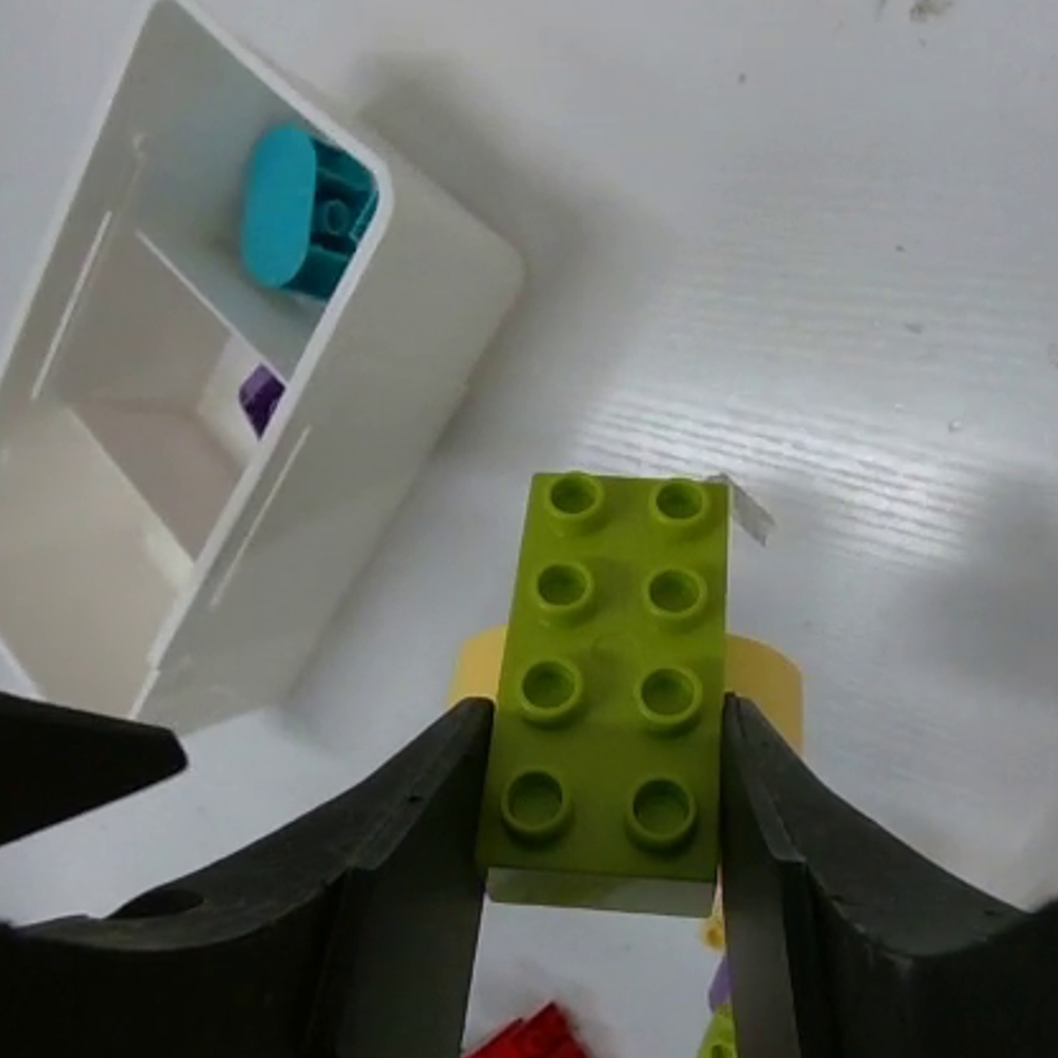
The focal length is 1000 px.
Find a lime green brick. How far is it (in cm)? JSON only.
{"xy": [601, 776], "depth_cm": 13.1}
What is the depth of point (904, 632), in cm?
32.9
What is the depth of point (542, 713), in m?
0.132
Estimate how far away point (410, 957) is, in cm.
9.4
